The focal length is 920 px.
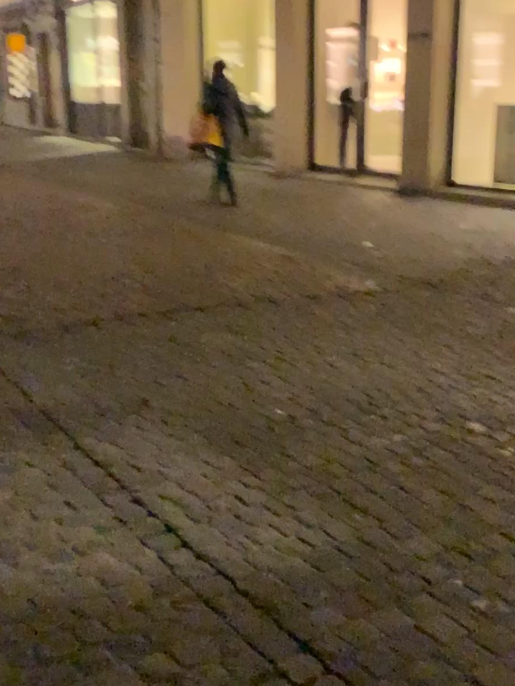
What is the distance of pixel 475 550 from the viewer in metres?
2.57

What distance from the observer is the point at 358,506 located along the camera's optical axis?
2838 millimetres

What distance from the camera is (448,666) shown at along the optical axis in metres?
2.07

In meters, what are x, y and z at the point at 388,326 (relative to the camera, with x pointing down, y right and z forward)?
(-0.09, 0.70, 4.88)

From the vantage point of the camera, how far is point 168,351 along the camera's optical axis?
4.41m

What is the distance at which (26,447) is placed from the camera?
10.9ft

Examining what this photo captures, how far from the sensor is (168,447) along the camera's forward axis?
131 inches

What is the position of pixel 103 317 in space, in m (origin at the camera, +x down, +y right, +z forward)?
(-0.14, -0.83, 4.97)

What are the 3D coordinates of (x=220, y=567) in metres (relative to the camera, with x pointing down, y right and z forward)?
(0.61, -0.10, 2.52)

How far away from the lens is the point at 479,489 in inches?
115

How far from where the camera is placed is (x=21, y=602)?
2.33 metres

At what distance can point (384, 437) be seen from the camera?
11.0 ft
